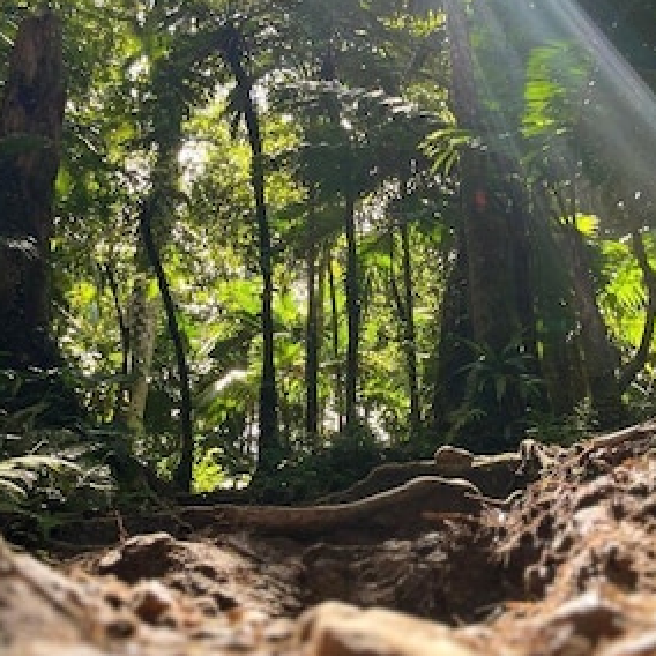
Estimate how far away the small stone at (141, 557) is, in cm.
290.8
